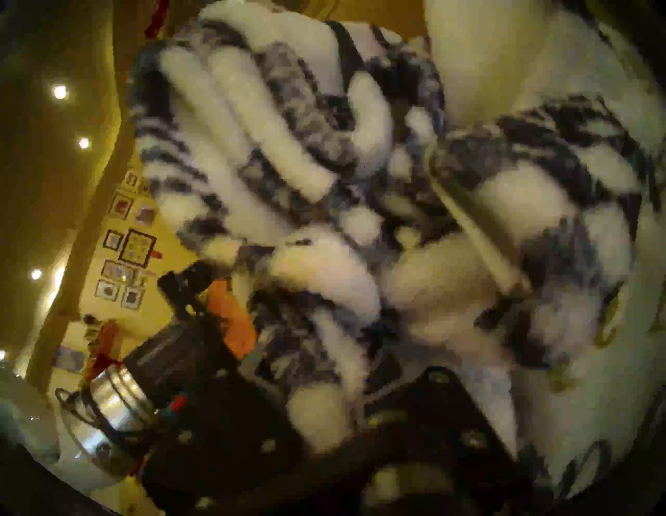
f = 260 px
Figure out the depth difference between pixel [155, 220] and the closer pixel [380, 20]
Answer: 3.73 m.
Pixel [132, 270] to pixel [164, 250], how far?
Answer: 0.63 m.
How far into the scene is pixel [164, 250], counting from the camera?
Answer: 4.25 m.
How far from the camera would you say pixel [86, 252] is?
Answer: 3.56 m.
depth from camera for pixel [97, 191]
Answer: 3.42 m.
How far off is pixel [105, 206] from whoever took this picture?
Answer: 3.75 m.
